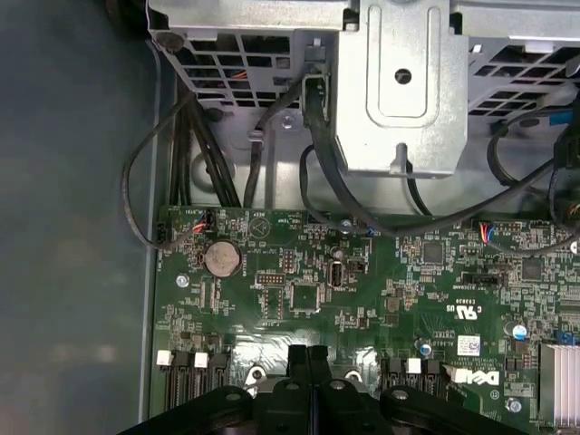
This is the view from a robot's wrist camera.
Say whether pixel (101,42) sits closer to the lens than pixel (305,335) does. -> yes
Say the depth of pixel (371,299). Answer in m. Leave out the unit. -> 0.21
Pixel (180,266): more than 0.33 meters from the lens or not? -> no
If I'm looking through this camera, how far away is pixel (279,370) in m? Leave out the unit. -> 0.21
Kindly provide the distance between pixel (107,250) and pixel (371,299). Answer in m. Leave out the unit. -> 0.14
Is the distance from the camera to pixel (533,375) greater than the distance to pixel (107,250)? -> yes
